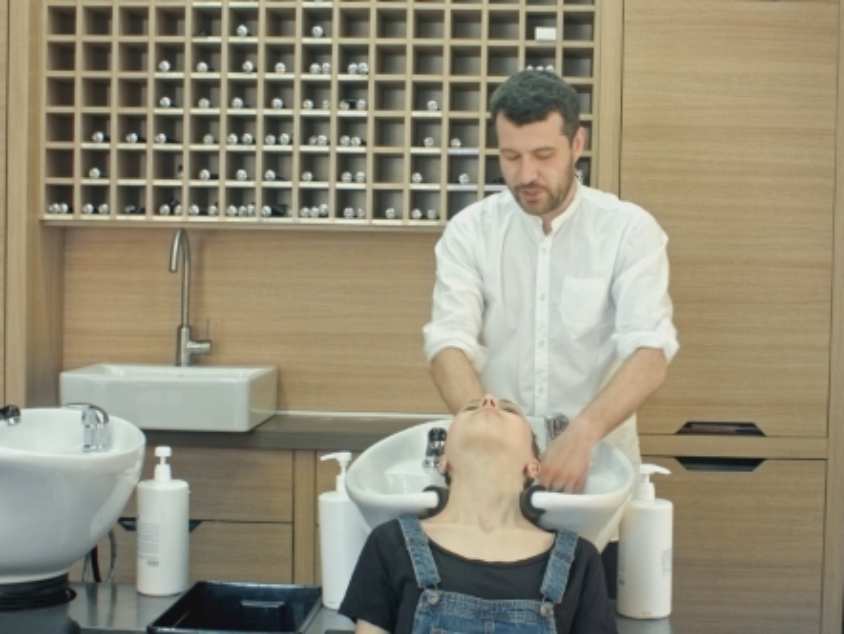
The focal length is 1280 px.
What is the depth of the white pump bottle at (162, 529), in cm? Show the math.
Endpoints: (162, 445), (162, 595)
Physical size: about 25.1 cm
Size in the image = 595 - 445 = 150 px
Distance from the camera = focal length * physical size / size in the image = 1280 * 25.1 / 150 = 214.2 cm
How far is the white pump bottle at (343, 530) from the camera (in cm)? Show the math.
Endpoints: (330, 453), (337, 609)
Physical size: about 25.6 cm
Size in the image = sqrt((337 - 330)^2 + (609 - 453)^2) = 156 px
Distance from the camera = focal length * physical size / size in the image = 1280 * 25.6 / 156 = 210.1 cm
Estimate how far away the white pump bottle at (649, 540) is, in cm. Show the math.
Endpoints: (647, 463), (644, 619)
Physical size: about 25.1 cm
Size in the image = sqrt((647 - 644)^2 + (619 - 463)^2) = 156 px
Distance from the camera = focal length * physical size / size in the image = 1280 * 25.1 / 156 = 205.9 cm
